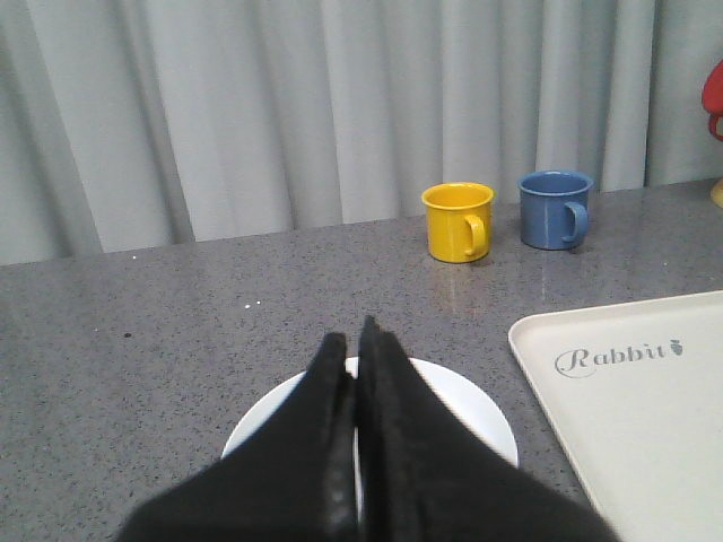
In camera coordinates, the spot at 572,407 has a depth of 15.2 in.
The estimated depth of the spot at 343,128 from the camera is 26.8 in.
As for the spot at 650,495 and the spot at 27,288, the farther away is the spot at 27,288.
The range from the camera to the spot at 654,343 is 17.2 in.
